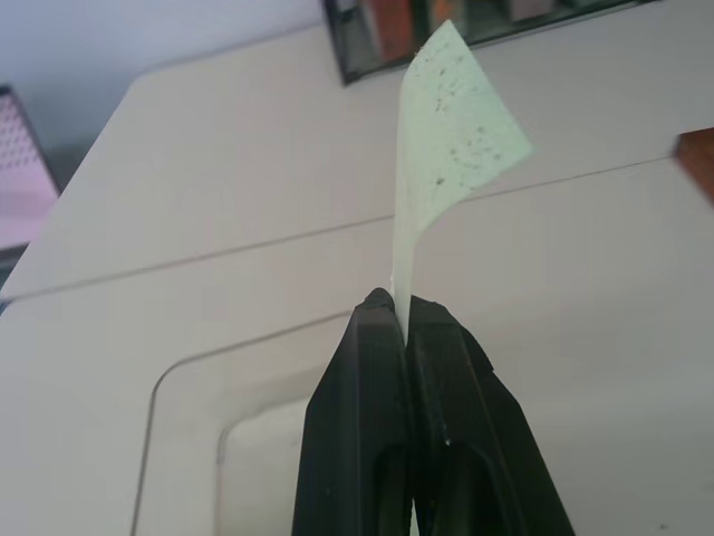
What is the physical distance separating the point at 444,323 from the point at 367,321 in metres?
0.01

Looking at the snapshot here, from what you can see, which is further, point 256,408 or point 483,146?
point 256,408

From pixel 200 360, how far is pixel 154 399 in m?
0.03

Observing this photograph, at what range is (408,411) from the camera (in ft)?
0.21

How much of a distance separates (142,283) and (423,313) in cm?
30.6

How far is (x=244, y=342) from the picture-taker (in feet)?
0.84

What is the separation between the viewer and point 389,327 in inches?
2.95

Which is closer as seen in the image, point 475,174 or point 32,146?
point 475,174

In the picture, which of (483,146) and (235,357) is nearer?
(483,146)

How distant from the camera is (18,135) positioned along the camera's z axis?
59.0 cm

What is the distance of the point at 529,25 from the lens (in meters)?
0.42

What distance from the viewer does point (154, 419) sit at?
0.23 metres

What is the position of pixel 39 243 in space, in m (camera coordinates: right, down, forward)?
(-0.307, -0.025, 0.414)

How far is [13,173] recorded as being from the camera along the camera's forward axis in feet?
2.02

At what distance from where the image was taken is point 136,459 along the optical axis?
21.9 centimetres

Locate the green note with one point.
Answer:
(452,139)

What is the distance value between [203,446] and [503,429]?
7.48 inches

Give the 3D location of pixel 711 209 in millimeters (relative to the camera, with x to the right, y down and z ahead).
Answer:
(192, -33, 235)
